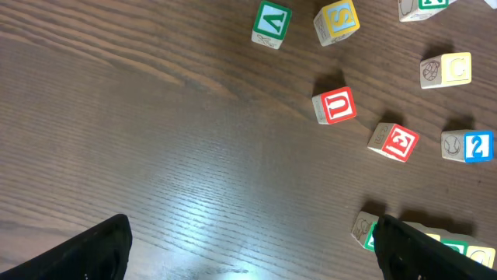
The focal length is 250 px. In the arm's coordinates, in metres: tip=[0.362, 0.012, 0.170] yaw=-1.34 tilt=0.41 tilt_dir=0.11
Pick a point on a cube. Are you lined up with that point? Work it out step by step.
Cube: at (335, 19)
Where the gripper would land: (240, 162)
Offset right in the picture ≈ 0.086 m
Offset up in the picture ≈ 0.140 m
Picture right, in the arm's axes = (cos(yaw), sin(yaw)) = (cos(-1.34), sin(-1.34)) = (0.229, -0.973)
Picture up, in the arm's axes = (-sin(yaw), cos(yaw)) = (0.973, 0.229)
Move = offset right · picture right + offset up · picture up = 0.086 · (0.229, -0.973) + 0.140 · (0.973, 0.229) = (0.156, -0.052) m
Goal = tip + move = (0.362, 0.012) + (0.156, -0.052) = (0.518, -0.040) m
Distance to move = √(0.156² + (-0.052)²) = 0.164 m
Lined up (within 0.02 m)? 0.164 ≥ 0.02, so no
